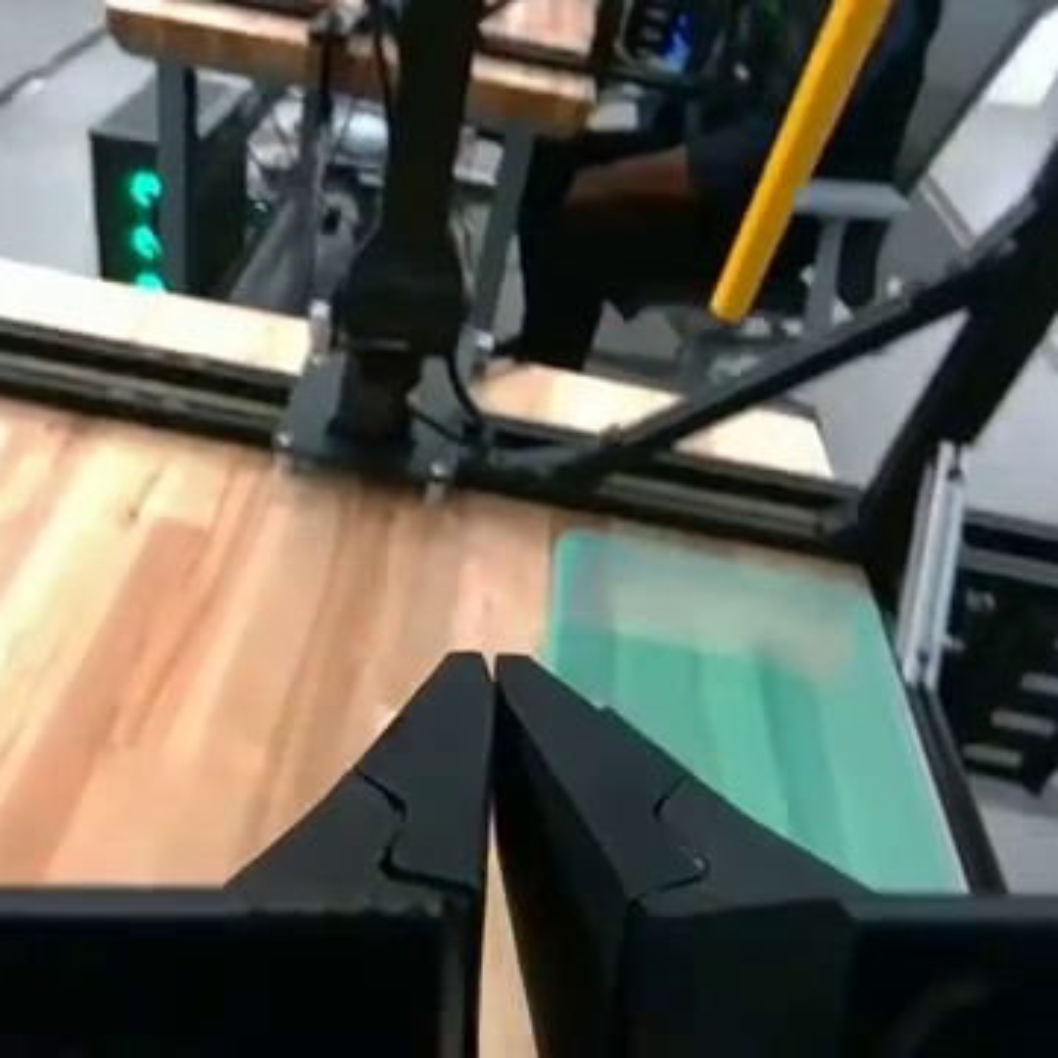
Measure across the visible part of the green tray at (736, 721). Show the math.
Physical size ≈ 26.3 cm
Edges: (574, 529), (936, 792)
Size in the image = √((936 - 574)² + (792 - 529)²) = 447 px
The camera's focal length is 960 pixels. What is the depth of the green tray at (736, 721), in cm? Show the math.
Distance from the camera = focal length · physical size / size in the image = 960 · 26.3 / 447 = 56.5 cm
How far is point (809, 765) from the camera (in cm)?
53.4
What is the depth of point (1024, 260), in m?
0.520
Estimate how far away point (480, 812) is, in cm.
6.9
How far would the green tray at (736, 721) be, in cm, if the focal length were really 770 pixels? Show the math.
Distance from the camera = focal length · physical size / size in the image = 770 · 26.3 / 447 = 45.3 cm
